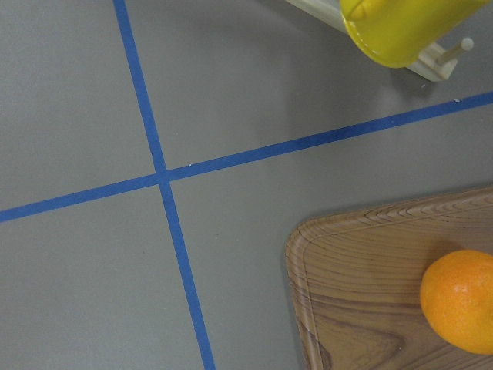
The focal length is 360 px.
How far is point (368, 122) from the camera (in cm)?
31.3
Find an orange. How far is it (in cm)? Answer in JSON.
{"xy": [460, 301], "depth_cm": 25.0}
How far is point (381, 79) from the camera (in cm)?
31.0
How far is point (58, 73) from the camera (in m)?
0.318
